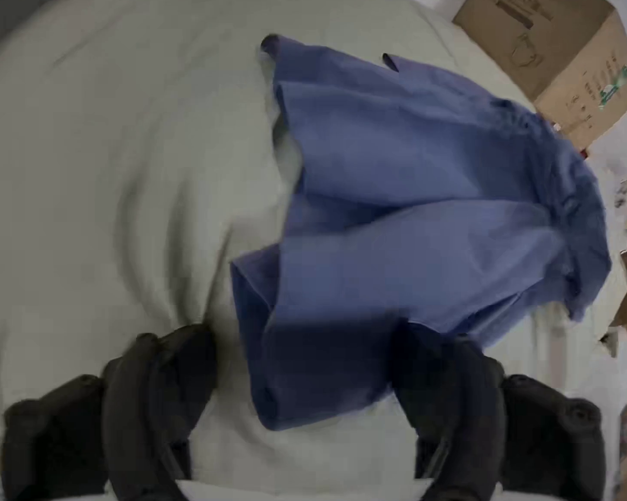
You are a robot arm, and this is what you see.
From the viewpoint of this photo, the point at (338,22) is 17.7 cm away.
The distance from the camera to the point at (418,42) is 22.4 cm.
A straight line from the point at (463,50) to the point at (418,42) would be 20.0 cm long.
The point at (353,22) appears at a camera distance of 18.6 cm.
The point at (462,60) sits 26.7 cm from the camera.
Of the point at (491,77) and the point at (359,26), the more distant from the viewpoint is the point at (491,77).
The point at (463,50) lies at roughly 30.4 cm from the camera.
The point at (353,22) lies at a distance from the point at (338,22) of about 2.4 cm.
